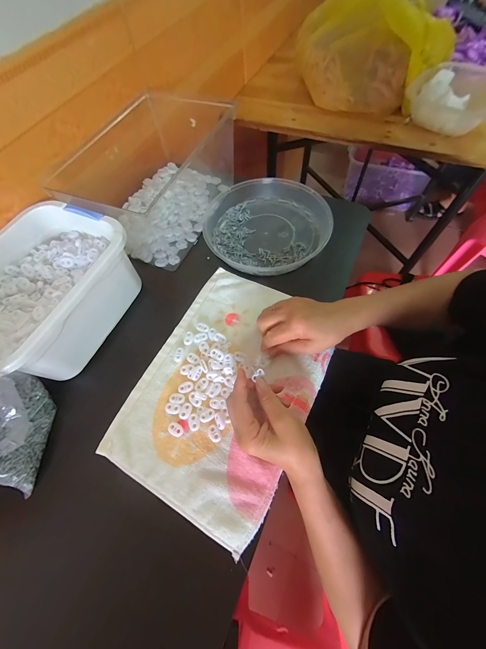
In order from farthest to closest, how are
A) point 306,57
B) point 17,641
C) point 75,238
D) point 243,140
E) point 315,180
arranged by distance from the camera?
point 315,180
point 243,140
point 306,57
point 75,238
point 17,641

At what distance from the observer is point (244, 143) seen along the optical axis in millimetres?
1306

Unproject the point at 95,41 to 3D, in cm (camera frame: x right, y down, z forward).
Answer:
(-24.0, -46.0, 40.8)

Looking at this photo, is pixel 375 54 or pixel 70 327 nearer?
pixel 70 327

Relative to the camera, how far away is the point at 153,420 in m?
0.348

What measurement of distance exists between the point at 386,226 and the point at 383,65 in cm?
115.9

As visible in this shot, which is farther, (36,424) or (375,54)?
(375,54)

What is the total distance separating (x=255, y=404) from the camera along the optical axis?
0.319 meters

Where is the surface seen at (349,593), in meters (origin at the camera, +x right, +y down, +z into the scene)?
(0.118, 0.297, 0.277)

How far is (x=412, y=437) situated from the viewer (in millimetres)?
250

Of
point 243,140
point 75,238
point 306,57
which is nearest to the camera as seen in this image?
point 75,238

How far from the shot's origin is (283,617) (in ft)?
2.512

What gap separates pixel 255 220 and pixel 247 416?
1.289 ft

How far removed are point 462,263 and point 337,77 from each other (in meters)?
0.912

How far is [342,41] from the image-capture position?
0.620 metres

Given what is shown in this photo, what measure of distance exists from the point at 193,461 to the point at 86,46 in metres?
0.649

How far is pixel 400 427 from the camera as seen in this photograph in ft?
0.885

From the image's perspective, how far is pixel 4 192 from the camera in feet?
1.230

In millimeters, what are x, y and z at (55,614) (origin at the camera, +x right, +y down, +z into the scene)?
(-214, 331, 286)

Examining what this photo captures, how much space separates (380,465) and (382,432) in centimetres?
3.6

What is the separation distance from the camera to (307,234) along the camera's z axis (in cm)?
49.9

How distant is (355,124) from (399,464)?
0.820 meters
